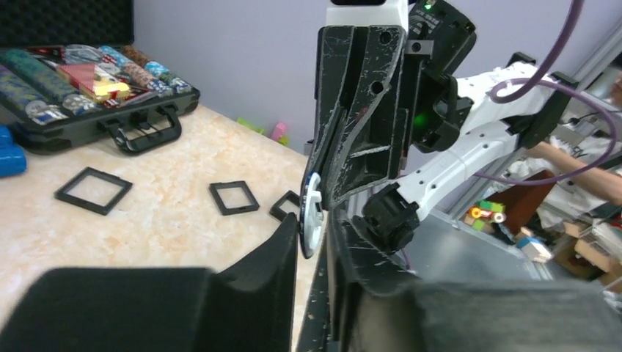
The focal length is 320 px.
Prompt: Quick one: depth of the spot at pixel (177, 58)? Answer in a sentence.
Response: The camera is separated from the spot at pixel (177, 58) by 768 millimeters.

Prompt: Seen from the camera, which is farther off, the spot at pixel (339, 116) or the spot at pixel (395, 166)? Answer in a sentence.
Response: Comparing the spot at pixel (395, 166) and the spot at pixel (339, 116), the more distant object is the spot at pixel (395, 166).

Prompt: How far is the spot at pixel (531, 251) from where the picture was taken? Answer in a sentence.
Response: The camera is separated from the spot at pixel (531, 251) by 845 millimeters.

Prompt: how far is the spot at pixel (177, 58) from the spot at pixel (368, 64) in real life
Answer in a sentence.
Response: The distance of the spot at pixel (368, 64) from the spot at pixel (177, 58) is about 717 millimeters.

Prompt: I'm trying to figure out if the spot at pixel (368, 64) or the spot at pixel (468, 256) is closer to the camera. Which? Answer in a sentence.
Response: Of the spot at pixel (368, 64) and the spot at pixel (468, 256), the lower depth value goes to the spot at pixel (368, 64).

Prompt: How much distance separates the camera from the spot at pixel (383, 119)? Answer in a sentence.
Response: The spot at pixel (383, 119) sits 214 millimeters from the camera.

